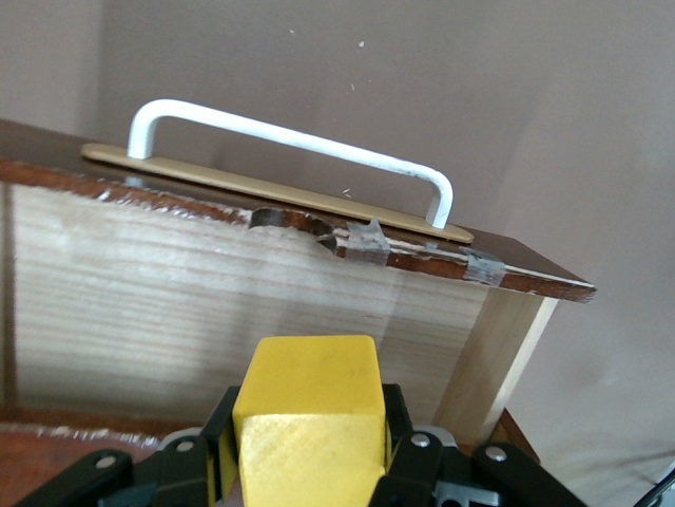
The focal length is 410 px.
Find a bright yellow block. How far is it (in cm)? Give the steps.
Pixel: (310, 423)
Opposite edges: (234, 421), (385, 421)
Size in the image = 385 - 234 = 151 px
Physical size ≈ 4.4 cm
Distance from the camera = focal length · physical size / size in the image = 410 · 4.4 / 151 = 11.9 cm
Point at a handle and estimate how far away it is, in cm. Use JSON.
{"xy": [141, 134], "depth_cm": 18.6}
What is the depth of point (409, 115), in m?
0.347
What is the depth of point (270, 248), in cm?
24.9
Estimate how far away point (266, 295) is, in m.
0.260
